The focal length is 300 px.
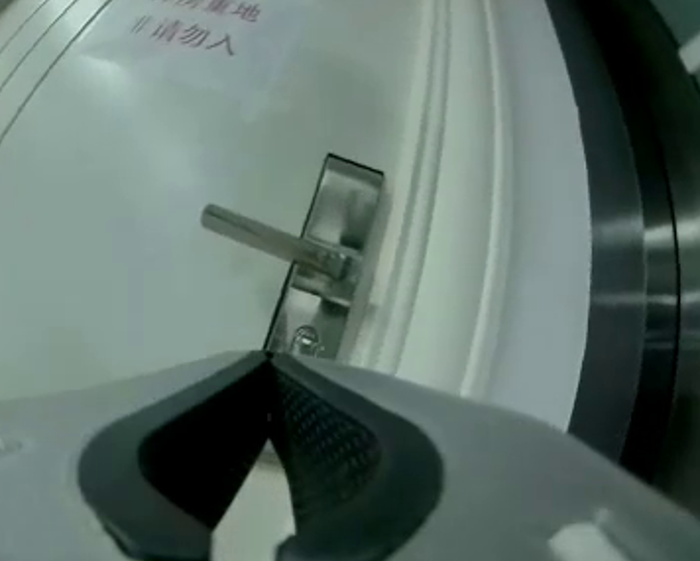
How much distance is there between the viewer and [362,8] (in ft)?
1.16

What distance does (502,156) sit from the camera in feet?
1.05

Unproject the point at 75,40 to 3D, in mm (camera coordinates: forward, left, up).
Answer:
(216, 390, 335)

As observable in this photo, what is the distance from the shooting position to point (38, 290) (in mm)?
215

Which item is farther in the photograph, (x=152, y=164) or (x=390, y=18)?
(x=390, y=18)

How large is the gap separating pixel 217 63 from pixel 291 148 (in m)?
0.16

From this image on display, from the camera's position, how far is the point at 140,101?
0.826 feet

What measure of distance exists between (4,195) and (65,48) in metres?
0.25

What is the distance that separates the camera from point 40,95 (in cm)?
20.4

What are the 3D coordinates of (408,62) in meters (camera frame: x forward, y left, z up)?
(0.363, -0.101, 0.304)

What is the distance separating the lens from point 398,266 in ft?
1.00

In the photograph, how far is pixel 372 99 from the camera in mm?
339

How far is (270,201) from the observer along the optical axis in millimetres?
295

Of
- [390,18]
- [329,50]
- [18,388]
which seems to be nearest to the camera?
[18,388]

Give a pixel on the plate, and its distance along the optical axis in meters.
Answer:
(341,225), 0.309 meters

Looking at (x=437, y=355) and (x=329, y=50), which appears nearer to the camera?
(x=437, y=355)

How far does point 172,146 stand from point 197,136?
0.03 metres

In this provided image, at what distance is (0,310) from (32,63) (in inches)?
14.52

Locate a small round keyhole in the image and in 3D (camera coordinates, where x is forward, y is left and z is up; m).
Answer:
(305, 339), at (0.291, 0.041, -0.057)
